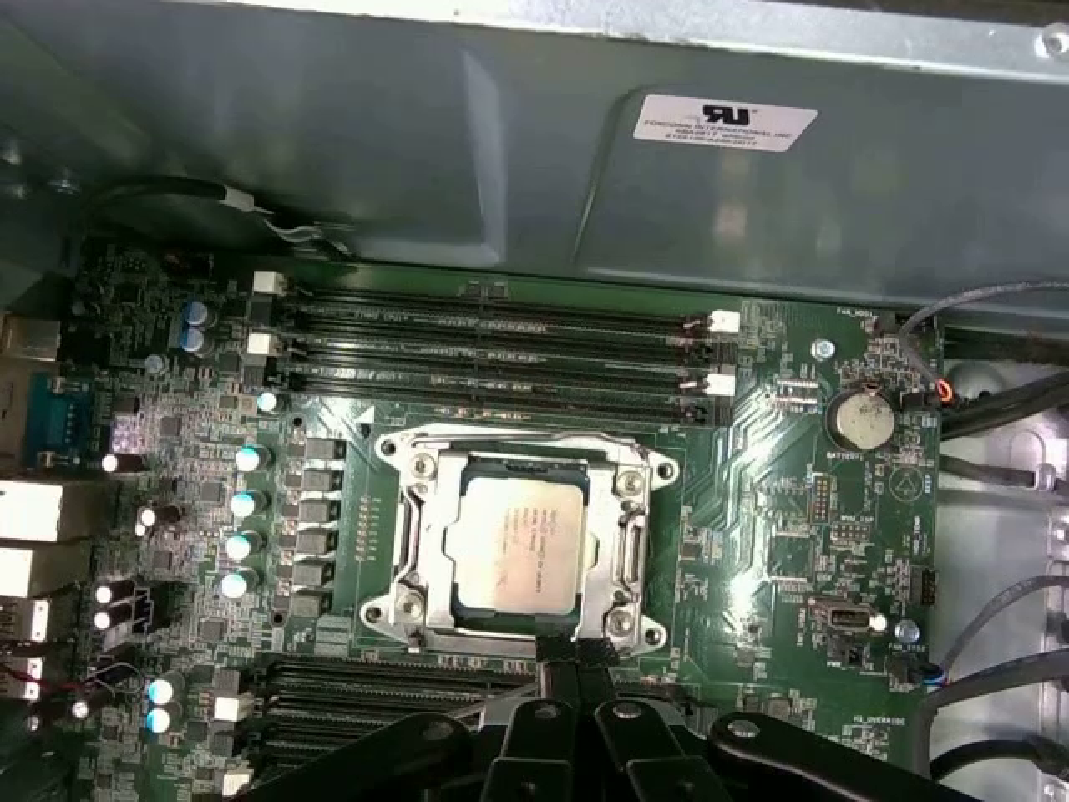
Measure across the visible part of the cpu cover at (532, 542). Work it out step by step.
Real size ≈ 8.2 cm
Opposite edges: (399, 533), (645, 551)
Size in the image = √((645 − 399)² + (551 − 533)²) = 247 px
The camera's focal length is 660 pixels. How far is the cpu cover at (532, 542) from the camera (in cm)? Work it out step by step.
Depth = focal length × real size / size in the image = 660 × 8.2 / 247 = 21.9 cm
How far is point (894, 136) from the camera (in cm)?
11.8
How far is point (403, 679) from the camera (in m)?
0.217
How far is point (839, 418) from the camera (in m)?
0.223
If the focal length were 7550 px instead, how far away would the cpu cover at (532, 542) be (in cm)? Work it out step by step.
Depth = focal length × real size / size in the image = 7550 × 8.2 / 247 = 250.6 cm
